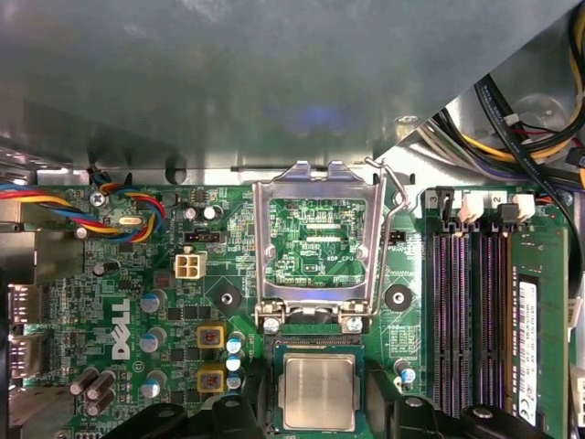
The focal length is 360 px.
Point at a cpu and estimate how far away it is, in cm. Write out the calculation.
Pixel: (319, 392)
Endpoints: (284, 392), (354, 392)
Size in the image = 354 - 284 = 70 px
Actual size: about 2.9 cm
Depth = focal length * actual size / size in the image = 360 * 2.9 / 70 = 14.9 cm
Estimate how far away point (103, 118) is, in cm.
9.0
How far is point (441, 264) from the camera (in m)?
0.157
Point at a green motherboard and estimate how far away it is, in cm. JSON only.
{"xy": [138, 303], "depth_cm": 15.7}
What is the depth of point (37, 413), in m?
0.133
